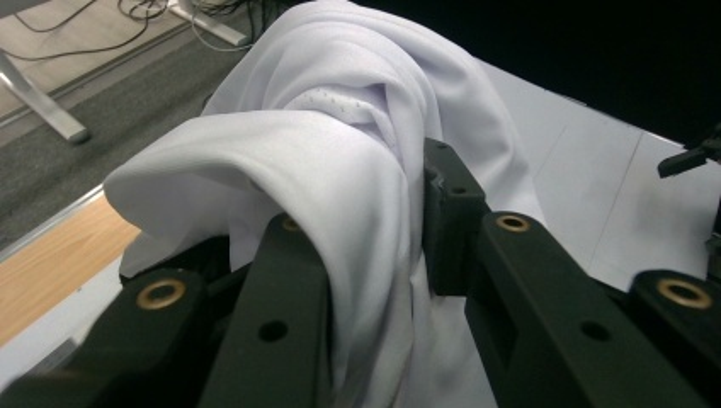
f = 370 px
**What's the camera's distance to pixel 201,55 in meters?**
1.68 m

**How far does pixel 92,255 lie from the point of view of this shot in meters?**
0.39 m

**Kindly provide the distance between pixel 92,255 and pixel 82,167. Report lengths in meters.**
1.11 m

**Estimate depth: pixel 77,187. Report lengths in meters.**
1.21 m

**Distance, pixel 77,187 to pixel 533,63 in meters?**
1.37 m

